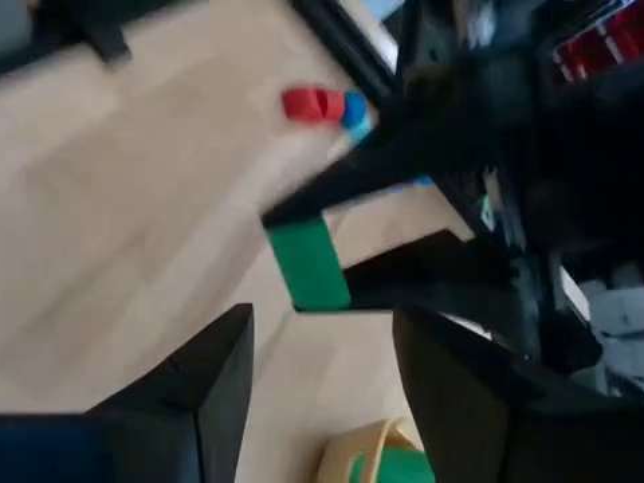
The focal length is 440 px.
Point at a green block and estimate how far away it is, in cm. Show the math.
Position in the image: (302, 243)
Opposite edges: (295, 224), (324, 309)
Size in the image = √((324 - 295)² + (309 - 224)²) = 90 px
Physical size ≈ 3.3 cm
Depth = focal length · physical size / size in the image = 440 · 3.3 / 90 = 16.1 cm
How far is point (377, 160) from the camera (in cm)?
13.7
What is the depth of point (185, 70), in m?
0.345
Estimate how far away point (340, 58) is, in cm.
50.7
